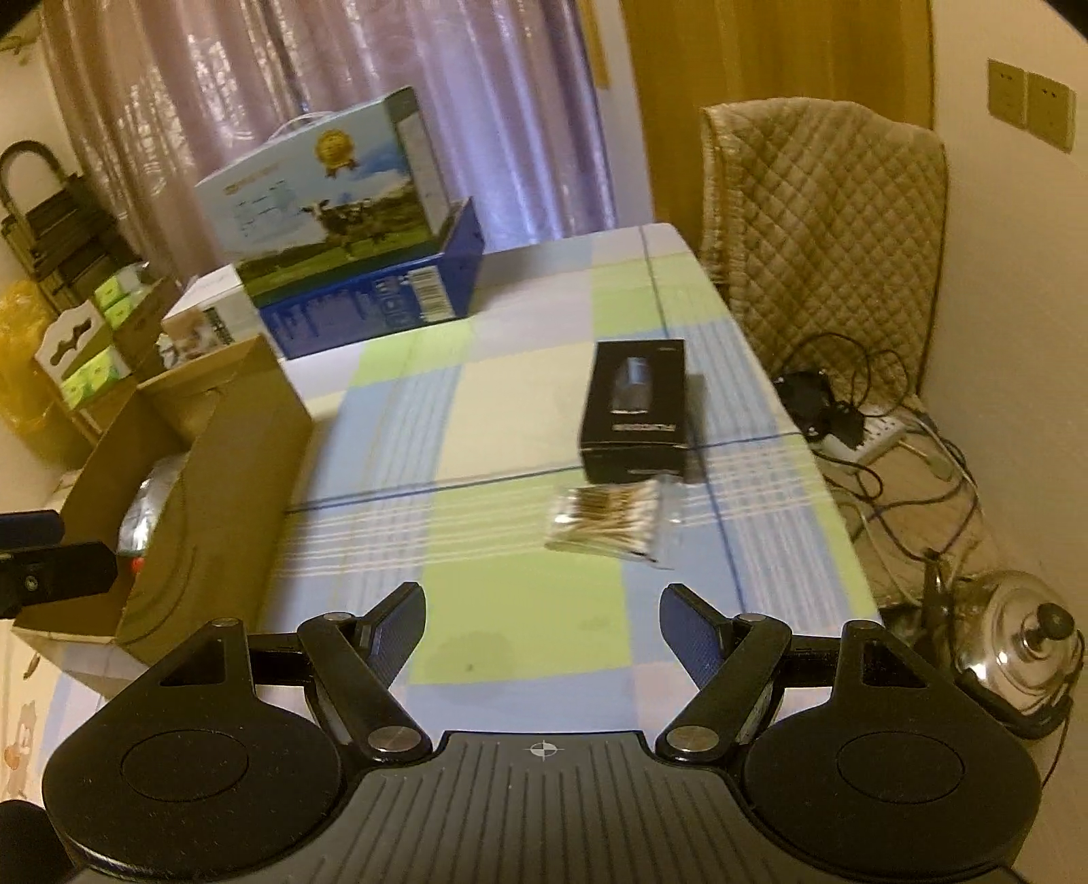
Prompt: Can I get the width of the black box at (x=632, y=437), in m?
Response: 0.078 meters

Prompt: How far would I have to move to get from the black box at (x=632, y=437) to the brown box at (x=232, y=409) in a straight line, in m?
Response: 0.340 meters

